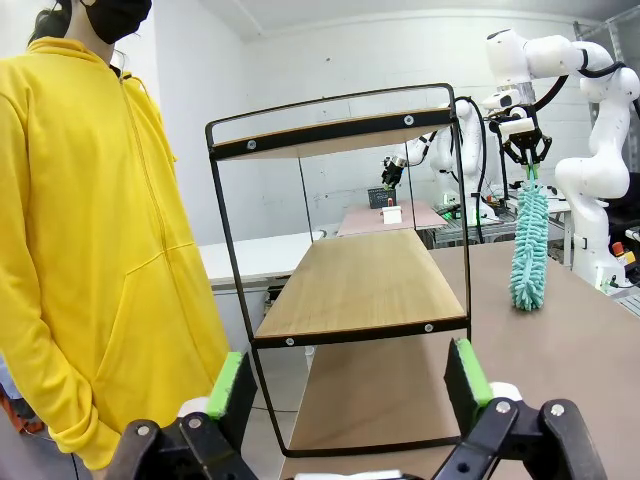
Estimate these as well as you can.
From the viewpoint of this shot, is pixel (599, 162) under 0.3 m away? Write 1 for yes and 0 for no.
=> 0
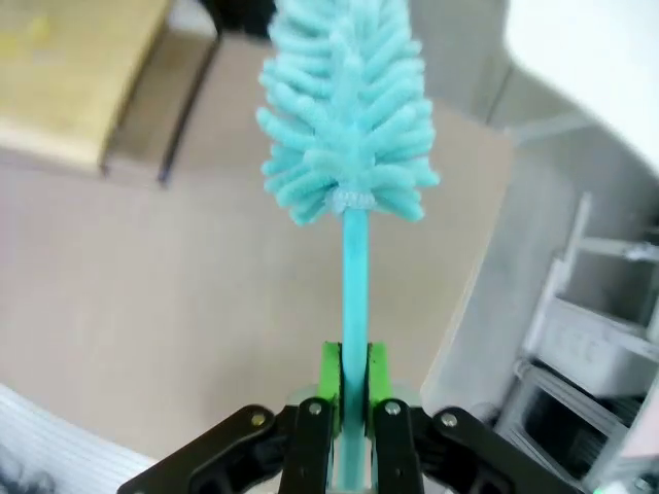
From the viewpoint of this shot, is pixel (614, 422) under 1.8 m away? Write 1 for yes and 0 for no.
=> 1
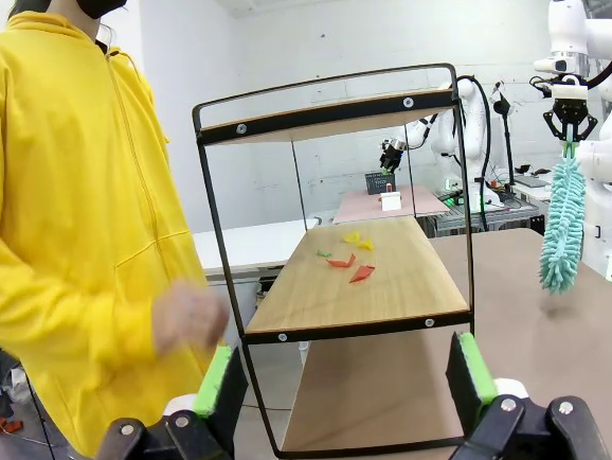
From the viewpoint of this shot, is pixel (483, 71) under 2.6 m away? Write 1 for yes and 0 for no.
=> 0
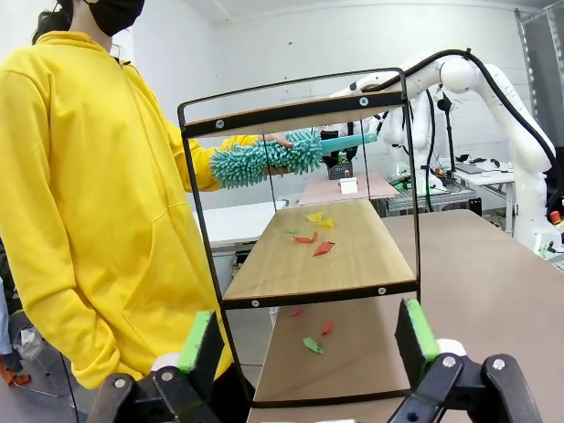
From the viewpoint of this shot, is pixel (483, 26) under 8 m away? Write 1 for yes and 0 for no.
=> 1
